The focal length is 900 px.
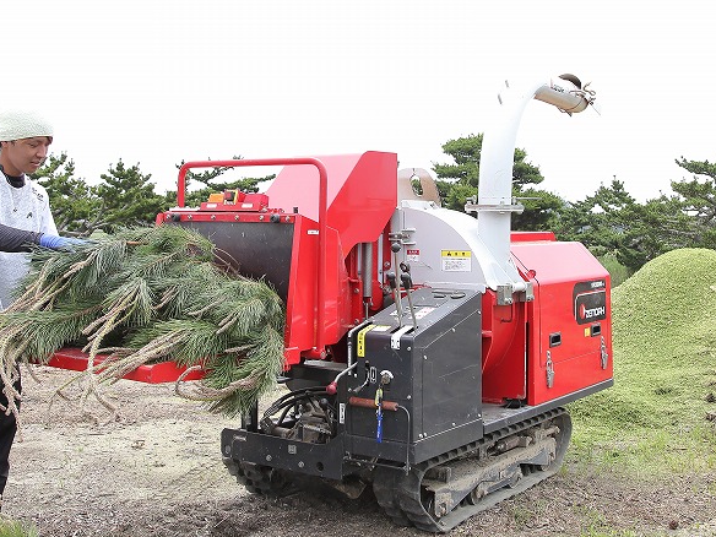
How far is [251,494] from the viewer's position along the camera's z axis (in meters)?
5.62

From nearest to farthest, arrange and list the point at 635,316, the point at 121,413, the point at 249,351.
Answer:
the point at 249,351
the point at 121,413
the point at 635,316

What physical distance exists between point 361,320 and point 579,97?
7.82ft

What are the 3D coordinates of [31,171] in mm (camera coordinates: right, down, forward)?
(-1580, -471, 4268)

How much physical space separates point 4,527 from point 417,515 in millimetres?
2304

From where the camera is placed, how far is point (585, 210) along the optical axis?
60.5 ft

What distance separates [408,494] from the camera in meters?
4.79

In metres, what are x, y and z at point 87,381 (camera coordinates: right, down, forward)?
(-1.10, 0.46, 3.62)

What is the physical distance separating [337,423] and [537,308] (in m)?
1.53

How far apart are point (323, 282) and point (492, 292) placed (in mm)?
1205

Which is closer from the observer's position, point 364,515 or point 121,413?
point 364,515

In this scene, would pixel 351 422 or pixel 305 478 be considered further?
pixel 305 478

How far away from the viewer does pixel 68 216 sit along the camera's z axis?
1840 centimetres

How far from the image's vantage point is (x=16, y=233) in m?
3.88

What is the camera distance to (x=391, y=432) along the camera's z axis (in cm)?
447

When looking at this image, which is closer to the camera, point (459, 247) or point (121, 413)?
point (459, 247)

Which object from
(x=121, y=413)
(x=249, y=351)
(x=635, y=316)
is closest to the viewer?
(x=249, y=351)

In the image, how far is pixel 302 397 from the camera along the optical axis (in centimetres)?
522

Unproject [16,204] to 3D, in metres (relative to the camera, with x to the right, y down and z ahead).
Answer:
(-1.67, -0.31, 4.30)

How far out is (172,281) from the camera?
4091 mm

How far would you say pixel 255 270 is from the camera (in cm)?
450

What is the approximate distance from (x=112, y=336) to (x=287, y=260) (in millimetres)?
906

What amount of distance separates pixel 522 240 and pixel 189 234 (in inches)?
98.0
